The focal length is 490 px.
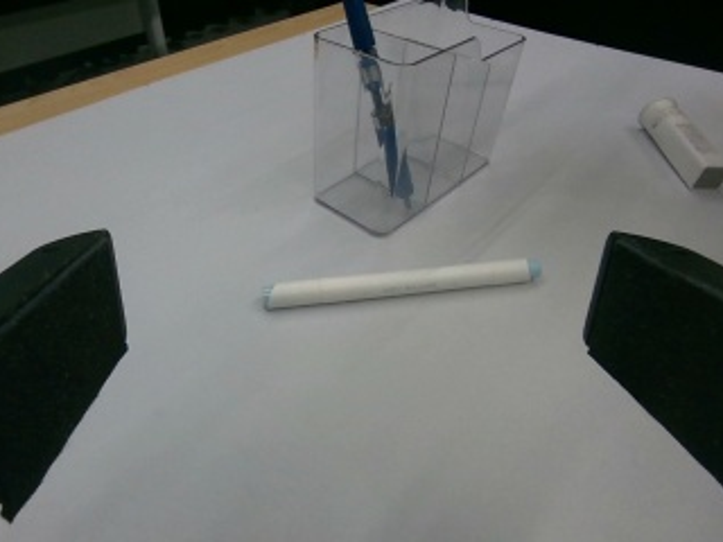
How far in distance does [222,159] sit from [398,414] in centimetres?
22.9

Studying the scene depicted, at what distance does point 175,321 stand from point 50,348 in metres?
0.178

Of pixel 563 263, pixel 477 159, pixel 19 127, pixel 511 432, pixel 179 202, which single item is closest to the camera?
pixel 511 432

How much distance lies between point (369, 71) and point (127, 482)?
205 mm

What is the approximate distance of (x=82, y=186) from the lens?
1.019 feet

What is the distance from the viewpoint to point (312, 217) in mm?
302

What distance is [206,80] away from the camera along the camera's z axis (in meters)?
0.440

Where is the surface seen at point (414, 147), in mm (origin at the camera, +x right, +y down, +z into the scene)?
(27, -65, 262)

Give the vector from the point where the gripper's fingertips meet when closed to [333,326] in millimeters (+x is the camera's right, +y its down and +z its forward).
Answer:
(-14, 21, 127)

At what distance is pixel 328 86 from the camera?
0.831 ft

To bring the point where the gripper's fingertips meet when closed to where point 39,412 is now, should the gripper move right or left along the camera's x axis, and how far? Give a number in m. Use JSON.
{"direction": "left", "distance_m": 0.043}

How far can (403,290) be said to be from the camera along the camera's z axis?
0.254 m

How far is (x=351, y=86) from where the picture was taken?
0.244 m

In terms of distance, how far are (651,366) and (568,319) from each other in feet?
0.603

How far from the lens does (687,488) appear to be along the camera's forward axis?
0.639 ft

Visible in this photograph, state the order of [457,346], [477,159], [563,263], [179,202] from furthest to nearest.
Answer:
[477,159]
[179,202]
[563,263]
[457,346]

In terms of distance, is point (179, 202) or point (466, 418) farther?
point (179, 202)

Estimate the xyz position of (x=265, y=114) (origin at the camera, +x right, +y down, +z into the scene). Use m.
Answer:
(-0.080, -0.130, 0.399)

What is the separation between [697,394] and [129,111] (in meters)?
0.424

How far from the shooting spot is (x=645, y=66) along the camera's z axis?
512 millimetres

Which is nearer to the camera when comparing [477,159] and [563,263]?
[563,263]

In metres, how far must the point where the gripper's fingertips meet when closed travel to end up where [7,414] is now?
0.073

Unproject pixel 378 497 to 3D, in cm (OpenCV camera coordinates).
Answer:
(0.6, 8.4, 18.1)

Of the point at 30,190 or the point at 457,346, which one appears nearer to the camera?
the point at 457,346

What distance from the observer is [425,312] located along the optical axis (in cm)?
25.1

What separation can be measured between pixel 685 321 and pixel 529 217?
0.826 feet

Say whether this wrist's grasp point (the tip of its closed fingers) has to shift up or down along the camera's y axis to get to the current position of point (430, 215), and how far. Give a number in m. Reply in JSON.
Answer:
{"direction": "up", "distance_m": 0.041}
